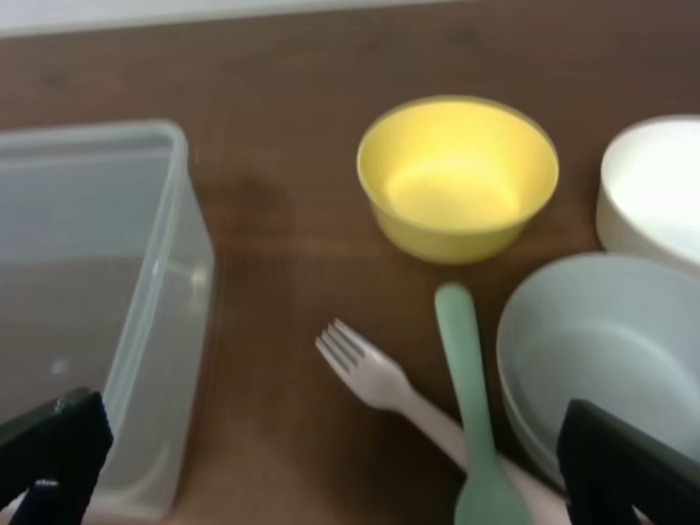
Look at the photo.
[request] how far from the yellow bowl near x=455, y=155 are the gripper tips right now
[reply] 286 millimeters
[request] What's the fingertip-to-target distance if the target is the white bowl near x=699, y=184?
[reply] 329 millimeters
